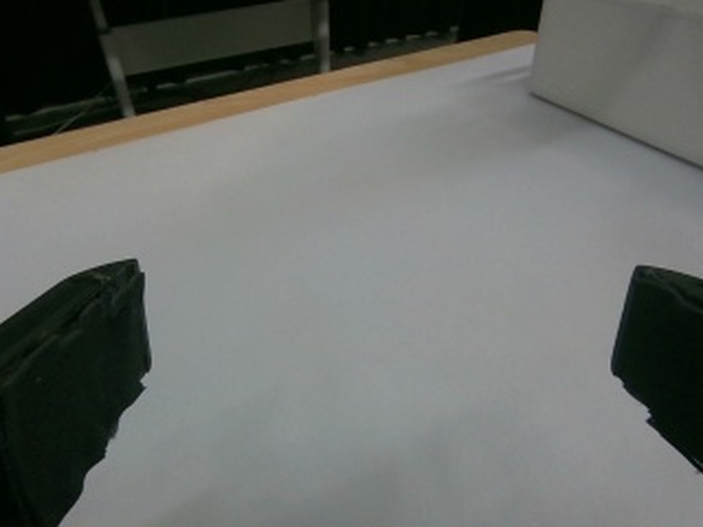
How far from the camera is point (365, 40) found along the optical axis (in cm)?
245.5

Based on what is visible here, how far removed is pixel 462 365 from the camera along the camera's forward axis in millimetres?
217

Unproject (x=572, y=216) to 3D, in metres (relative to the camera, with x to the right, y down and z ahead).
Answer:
(0.139, -0.030, 0.305)

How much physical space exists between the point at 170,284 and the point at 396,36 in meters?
2.600

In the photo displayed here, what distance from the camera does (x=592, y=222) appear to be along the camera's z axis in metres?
0.299

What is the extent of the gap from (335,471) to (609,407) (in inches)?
4.64

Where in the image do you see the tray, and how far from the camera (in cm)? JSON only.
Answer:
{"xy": [673, 88], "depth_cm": 34.1}

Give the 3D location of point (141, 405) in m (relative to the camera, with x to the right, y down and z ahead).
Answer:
(-0.089, 0.060, 0.198)

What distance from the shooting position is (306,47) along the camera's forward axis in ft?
7.160

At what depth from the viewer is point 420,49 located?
2526mm

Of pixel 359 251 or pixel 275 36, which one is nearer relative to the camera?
pixel 359 251

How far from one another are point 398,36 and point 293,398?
2.666 m

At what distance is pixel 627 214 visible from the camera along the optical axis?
308 mm

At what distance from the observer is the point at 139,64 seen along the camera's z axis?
1549 millimetres

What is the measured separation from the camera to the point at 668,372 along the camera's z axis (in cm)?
8.1

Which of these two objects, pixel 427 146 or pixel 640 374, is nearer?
pixel 640 374

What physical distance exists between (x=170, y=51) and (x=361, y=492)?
1.724 meters

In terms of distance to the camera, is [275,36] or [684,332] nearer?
[684,332]
